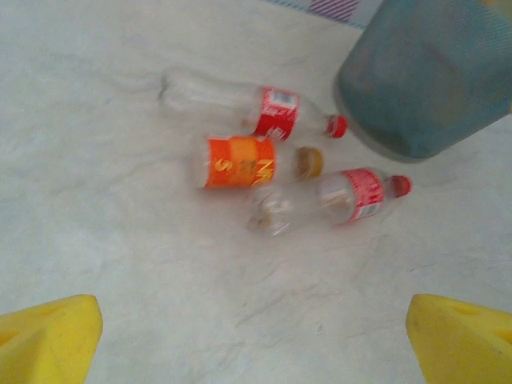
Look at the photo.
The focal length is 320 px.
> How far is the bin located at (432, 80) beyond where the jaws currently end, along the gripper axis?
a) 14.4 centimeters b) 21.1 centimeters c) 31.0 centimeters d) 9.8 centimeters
c
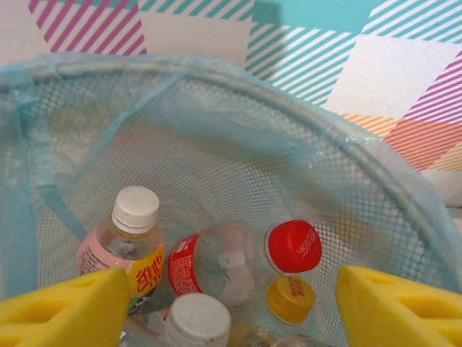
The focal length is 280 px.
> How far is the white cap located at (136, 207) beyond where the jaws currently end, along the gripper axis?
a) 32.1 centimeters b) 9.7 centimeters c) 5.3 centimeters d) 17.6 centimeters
b
